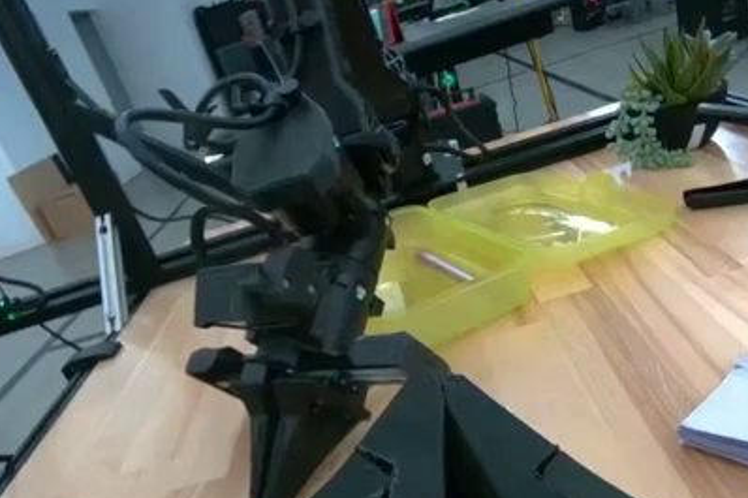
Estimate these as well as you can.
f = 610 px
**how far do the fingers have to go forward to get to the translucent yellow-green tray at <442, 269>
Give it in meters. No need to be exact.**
The forward offset of the translucent yellow-green tray at <442, 269> from the gripper's fingertips along the gripper's axis is 0.42 meters.

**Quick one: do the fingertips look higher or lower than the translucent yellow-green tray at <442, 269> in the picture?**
In the picture, the fingertips appear lower than the translucent yellow-green tray at <442, 269>.

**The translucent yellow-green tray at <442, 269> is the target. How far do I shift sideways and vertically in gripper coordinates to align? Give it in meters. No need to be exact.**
The sideways and vertical offset from the gripper's axis to the translucent yellow-green tray at <442, 269> is 0.04 meters to the right and 0.12 meters down.

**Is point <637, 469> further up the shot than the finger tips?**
No.

